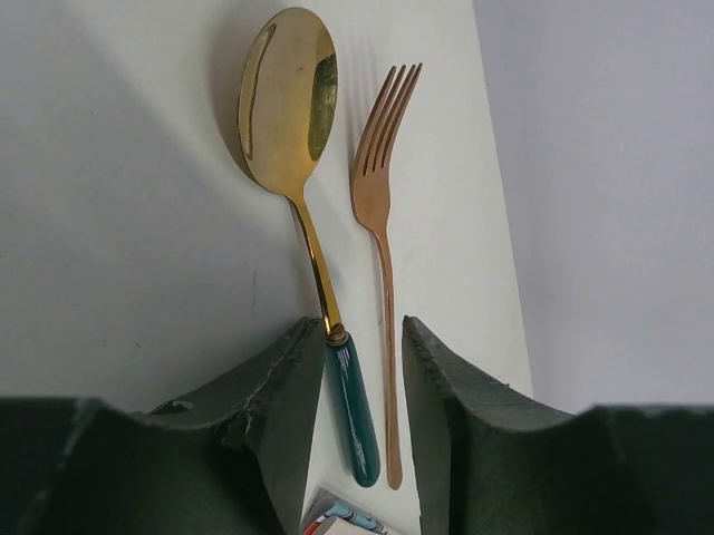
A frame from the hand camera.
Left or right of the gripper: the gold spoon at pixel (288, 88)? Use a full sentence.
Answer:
Compared with the jaws, the gold spoon at pixel (288, 88) is off to the left.
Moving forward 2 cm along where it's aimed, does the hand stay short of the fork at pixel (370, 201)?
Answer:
Yes
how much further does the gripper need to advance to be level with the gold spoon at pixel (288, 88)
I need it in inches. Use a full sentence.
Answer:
In the pointing direction, the distance still to close between the jaws and the gold spoon at pixel (288, 88) is 0.8 in.
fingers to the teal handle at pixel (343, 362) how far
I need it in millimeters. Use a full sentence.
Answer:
Right now, the teal handle at pixel (343, 362) is 19 mm from the gripper tips.
